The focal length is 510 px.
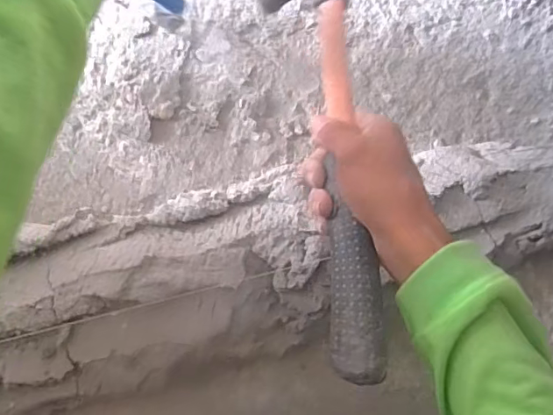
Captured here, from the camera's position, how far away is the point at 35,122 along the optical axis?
0.793 feet

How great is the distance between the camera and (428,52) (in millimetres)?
501

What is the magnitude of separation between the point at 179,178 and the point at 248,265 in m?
0.11

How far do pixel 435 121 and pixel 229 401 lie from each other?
33.4cm

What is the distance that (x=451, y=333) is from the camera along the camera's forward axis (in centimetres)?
28.5

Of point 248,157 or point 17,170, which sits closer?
point 17,170

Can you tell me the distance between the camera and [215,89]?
0.49 meters

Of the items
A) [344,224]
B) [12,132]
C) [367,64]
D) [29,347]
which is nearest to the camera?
[12,132]

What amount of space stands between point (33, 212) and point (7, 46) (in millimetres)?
276

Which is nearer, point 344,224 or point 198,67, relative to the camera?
point 344,224

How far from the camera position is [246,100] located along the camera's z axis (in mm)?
484

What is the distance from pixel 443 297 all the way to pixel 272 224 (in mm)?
197

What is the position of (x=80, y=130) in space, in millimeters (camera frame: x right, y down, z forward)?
(-181, -72, 478)

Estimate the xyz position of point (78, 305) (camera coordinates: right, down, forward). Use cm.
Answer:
(-16.6, 8.2, 43.8)

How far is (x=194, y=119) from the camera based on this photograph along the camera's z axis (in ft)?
1.58

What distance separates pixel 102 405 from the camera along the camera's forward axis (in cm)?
47.2

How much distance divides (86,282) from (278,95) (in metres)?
0.24

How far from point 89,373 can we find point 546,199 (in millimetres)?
445

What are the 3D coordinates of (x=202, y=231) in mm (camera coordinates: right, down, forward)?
(-67, 21, 467)

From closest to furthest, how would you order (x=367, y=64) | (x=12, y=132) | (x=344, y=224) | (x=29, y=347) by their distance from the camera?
(x=12, y=132), (x=344, y=224), (x=29, y=347), (x=367, y=64)

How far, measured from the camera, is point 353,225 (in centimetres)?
33.1

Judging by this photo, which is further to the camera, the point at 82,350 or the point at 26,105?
the point at 82,350

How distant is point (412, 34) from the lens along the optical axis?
50.1cm
